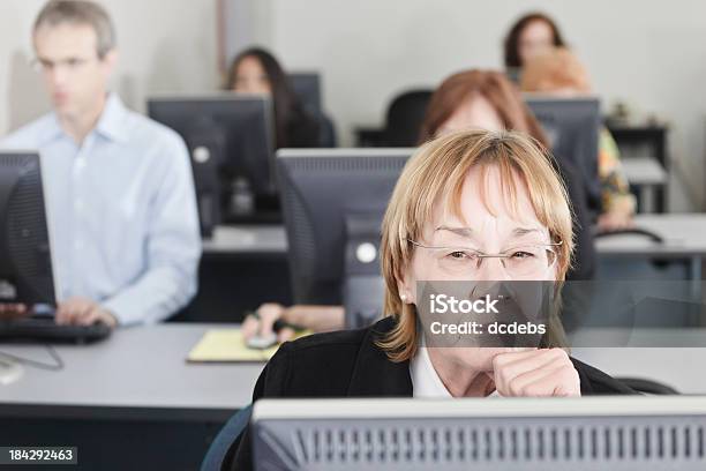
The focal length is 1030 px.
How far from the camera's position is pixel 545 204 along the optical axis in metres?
1.13

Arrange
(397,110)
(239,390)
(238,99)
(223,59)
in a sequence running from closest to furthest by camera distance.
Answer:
(239,390), (238,99), (397,110), (223,59)

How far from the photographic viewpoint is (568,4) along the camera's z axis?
679 centimetres

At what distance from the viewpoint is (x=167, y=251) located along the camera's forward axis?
108 inches

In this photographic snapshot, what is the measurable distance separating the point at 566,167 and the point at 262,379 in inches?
55.5

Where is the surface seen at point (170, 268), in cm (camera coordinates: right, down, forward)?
(-48, 9, 270)

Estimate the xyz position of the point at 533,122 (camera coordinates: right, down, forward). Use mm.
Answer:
(443, -276, 2521)

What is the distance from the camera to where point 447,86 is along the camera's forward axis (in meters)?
2.49

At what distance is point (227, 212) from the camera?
12.8ft

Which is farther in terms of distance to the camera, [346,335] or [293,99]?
[293,99]

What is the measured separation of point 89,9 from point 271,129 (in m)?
2.07

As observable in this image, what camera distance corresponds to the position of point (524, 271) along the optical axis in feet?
3.26

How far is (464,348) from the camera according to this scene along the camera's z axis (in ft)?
2.59

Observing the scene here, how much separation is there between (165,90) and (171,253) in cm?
240

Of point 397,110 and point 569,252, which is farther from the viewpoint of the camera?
point 397,110

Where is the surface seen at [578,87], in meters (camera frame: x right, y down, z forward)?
(0.85, -0.56, 3.88)

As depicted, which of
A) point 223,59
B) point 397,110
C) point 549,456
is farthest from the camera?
point 223,59

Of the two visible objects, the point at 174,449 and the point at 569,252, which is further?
the point at 174,449

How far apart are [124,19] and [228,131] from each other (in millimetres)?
880

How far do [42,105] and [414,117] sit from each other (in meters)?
1.72

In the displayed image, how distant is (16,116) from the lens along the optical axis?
126 inches

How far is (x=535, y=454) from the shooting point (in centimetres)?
61

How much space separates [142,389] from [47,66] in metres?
1.09
